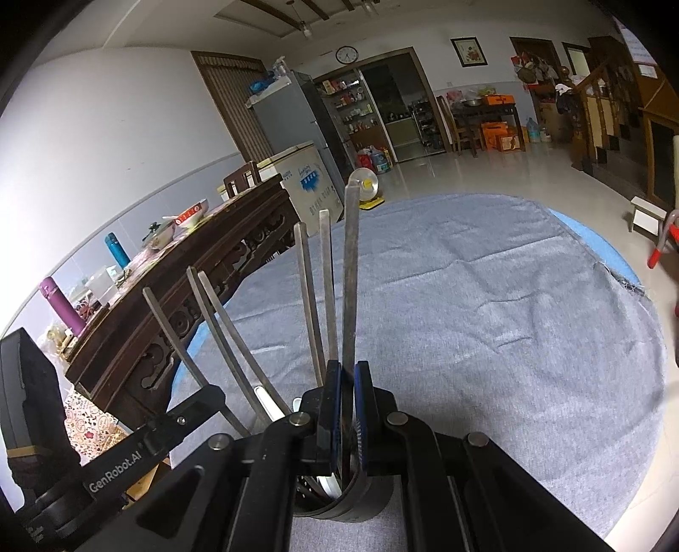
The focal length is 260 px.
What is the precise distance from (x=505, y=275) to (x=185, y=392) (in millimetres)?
584

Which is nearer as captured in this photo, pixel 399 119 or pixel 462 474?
pixel 462 474

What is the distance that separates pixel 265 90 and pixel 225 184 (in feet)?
5.651

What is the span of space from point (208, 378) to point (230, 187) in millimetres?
1486

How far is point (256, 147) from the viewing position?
7.852ft

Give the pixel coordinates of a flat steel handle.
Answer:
(351, 263)

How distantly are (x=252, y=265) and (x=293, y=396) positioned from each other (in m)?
0.574

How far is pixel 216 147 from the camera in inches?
74.77

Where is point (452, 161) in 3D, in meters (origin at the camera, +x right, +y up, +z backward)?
(1.550, 1.973, -3.135)

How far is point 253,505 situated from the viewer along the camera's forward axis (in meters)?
0.047

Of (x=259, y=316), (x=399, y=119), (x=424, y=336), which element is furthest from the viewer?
(x=399, y=119)

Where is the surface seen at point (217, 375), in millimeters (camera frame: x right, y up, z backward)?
(-224, -137, -412)

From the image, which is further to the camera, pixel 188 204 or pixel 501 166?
pixel 501 166

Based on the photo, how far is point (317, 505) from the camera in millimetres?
148

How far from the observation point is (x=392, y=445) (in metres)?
0.074

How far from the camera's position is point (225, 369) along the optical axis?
41.8cm

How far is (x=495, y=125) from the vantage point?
2.771m

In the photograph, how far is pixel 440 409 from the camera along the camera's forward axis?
0.771ft

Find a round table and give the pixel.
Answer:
[488,319]
